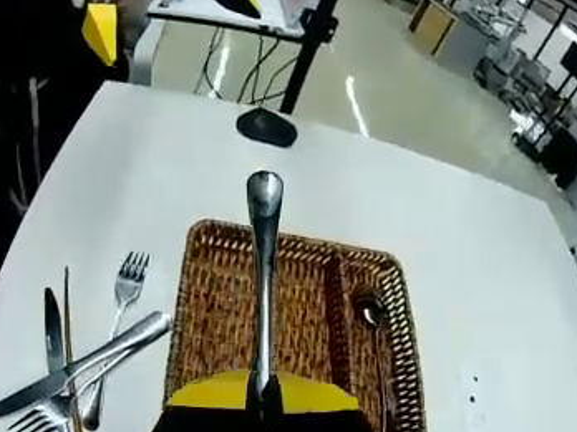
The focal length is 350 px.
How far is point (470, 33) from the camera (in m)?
3.589
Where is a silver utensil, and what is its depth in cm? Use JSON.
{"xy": [133, 268], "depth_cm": 36.5}
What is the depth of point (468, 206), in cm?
62.3
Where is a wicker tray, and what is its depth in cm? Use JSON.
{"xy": [325, 343], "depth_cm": 36.5}
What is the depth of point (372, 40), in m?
3.671
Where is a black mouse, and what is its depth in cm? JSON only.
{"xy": [262, 126], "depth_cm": 54.8}
